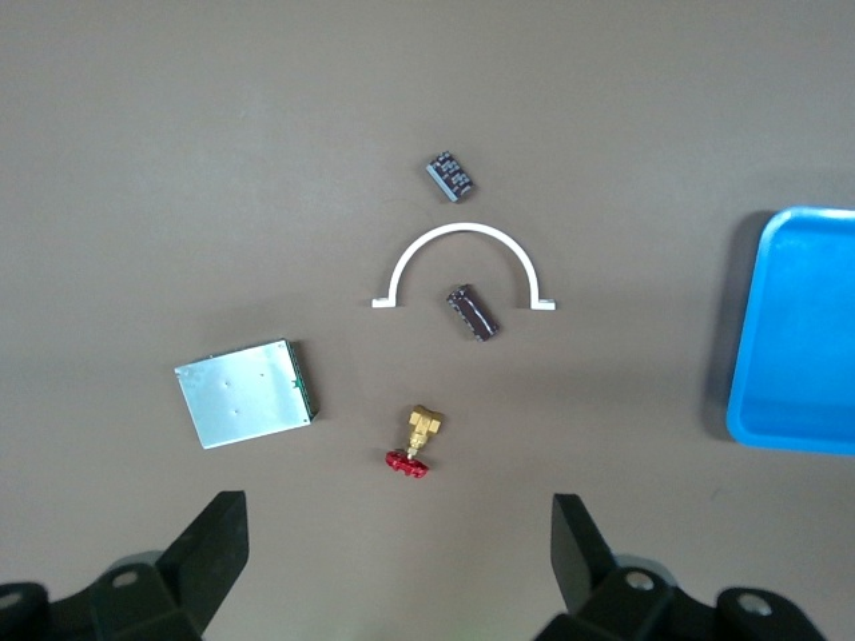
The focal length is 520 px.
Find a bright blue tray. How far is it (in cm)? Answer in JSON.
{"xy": [794, 377], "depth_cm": 58.8}
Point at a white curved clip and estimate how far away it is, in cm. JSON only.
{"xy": [539, 303], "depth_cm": 55.6}
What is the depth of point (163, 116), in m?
0.554
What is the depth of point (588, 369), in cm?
59.3
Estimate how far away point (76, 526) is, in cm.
64.2
